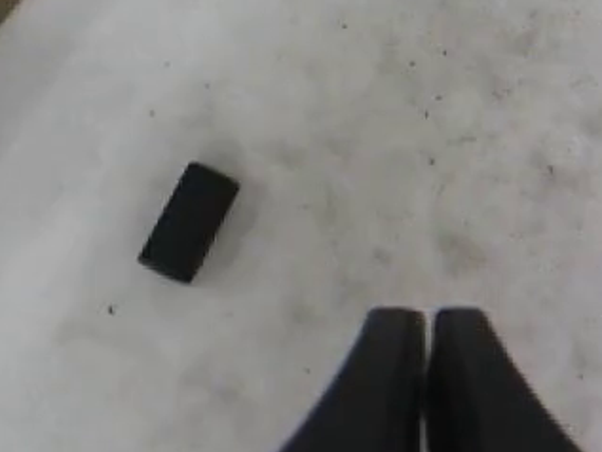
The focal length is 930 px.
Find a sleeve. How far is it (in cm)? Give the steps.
Location: (188, 223)
Edges: (162, 276), (216, 172)
Size in pixels = sqrt((216 - 162)**2 + (276 - 172)**2) = 117 px
Physical size ~ 3.5 cm
Depth = focal length * physical size / size in pixels = 930 * 3.5 / 117 = 27.8 cm
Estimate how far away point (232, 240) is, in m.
0.301
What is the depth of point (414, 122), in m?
0.314
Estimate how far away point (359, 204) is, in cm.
30.6
